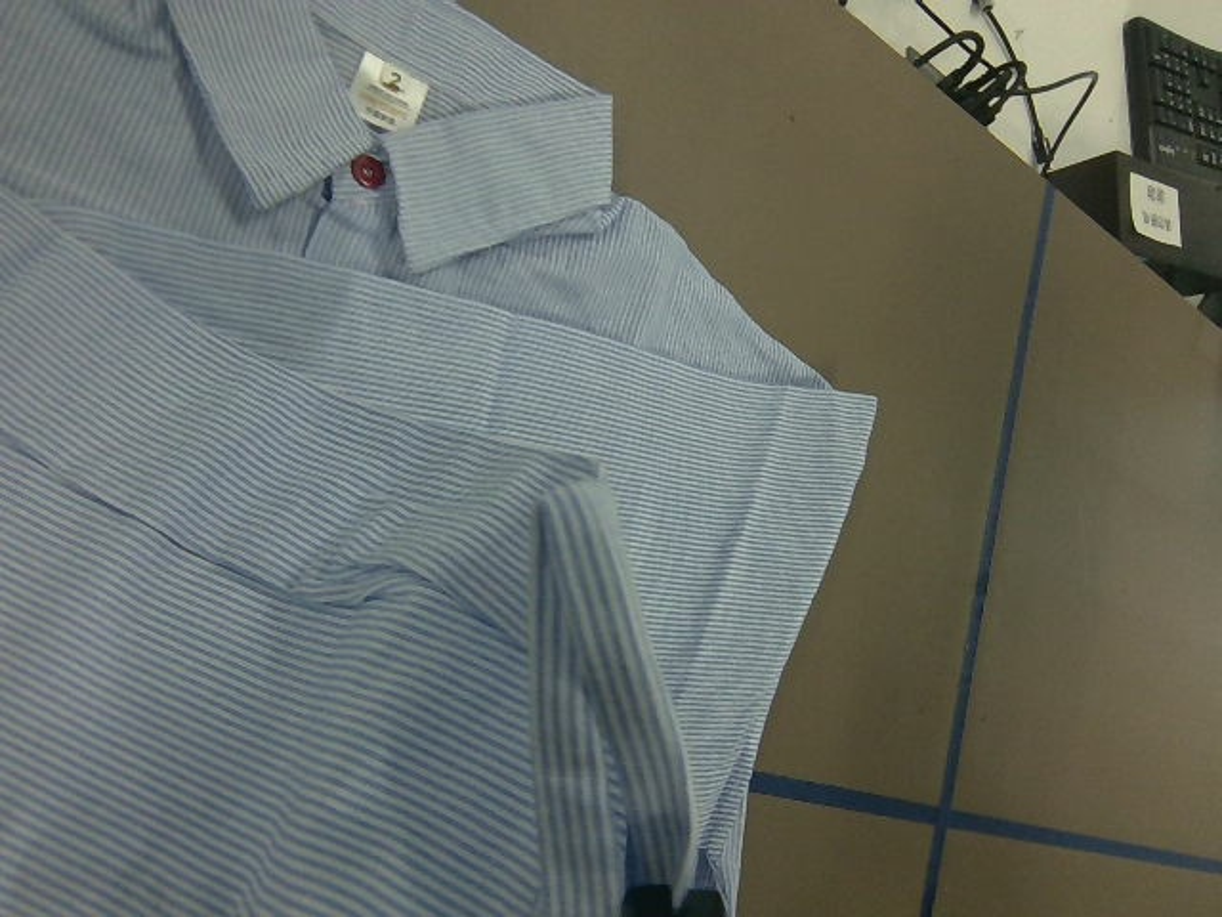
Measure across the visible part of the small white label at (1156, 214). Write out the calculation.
True size ≈ 4.8 cm
Edges: (1156, 182), (1156, 239)
Size in the image = 239 − 182 = 57 px
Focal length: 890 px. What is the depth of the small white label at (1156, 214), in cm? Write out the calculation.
Distance = focal length × true size ÷ size in the image = 890 × 4.8 ÷ 57 = 74.9 cm
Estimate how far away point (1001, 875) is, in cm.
51.3
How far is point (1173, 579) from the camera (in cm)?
64.0
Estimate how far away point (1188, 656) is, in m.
0.648
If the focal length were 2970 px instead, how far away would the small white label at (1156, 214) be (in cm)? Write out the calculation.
Distance = focal length × true size ÷ size in the image = 2970 × 4.8 ÷ 57 = 250.1 cm
